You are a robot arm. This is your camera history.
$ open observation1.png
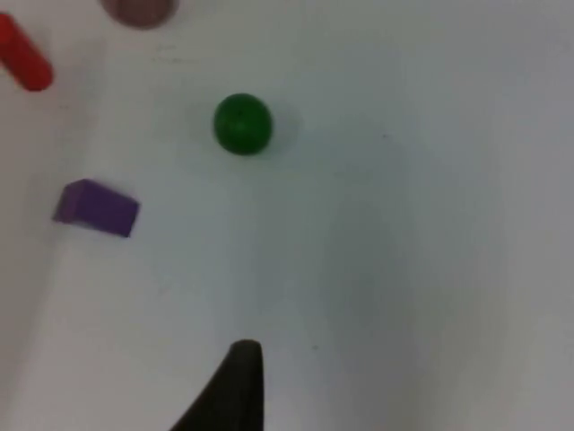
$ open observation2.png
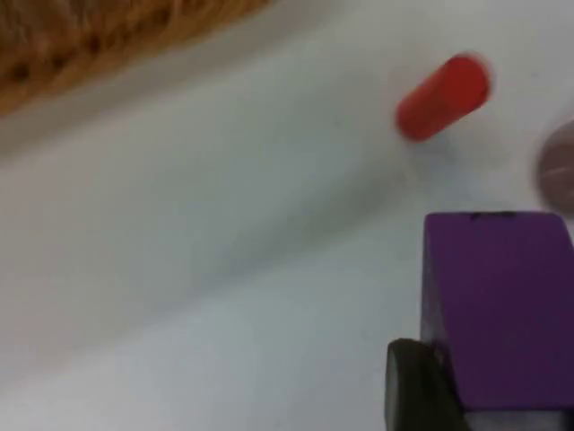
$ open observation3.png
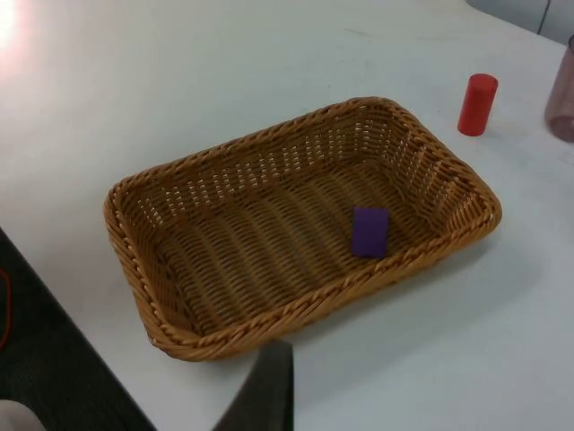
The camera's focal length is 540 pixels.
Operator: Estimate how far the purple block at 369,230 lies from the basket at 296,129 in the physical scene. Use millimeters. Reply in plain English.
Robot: The distance is about 126 mm.
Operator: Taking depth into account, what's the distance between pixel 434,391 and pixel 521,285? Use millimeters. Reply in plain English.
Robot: My estimate is 131 mm.
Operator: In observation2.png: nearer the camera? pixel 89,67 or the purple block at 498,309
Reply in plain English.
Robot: The purple block at 498,309.
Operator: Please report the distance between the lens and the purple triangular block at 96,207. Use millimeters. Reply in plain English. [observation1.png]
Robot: The camera is 380 mm from the purple triangular block at 96,207.
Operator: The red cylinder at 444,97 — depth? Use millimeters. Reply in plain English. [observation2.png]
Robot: It's roughly 283 mm from the lens.
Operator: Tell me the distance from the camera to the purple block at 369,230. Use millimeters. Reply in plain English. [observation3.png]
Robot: Somewhere near 469 mm.
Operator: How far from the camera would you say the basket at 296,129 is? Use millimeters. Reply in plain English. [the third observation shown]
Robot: Approximately 521 mm.
